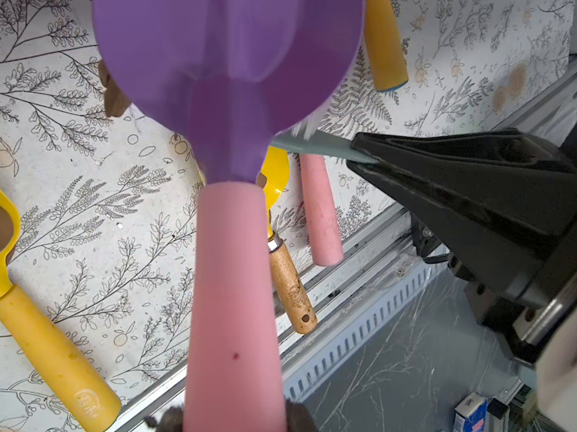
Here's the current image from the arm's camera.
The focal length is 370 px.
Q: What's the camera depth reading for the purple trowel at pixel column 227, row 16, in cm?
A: From the lens, the purple trowel at pixel column 227, row 16 is about 9.7cm away.
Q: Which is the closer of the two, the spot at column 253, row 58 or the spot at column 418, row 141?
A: Comparing the spot at column 253, row 58 and the spot at column 418, row 141, the smaller distance from the camera belongs to the spot at column 253, row 58.
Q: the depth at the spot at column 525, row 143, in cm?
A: Looking through the camera, the spot at column 525, row 143 is about 18.0cm away.
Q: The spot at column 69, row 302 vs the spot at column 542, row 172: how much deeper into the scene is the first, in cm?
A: With the spot at column 542, row 172 set to zero depth, the spot at column 69, row 302 sits at 7.0cm.
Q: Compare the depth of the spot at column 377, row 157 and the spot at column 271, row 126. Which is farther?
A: Comparing the spot at column 377, row 157 with the spot at column 271, row 126, the object at greater depth is the spot at column 377, row 157.
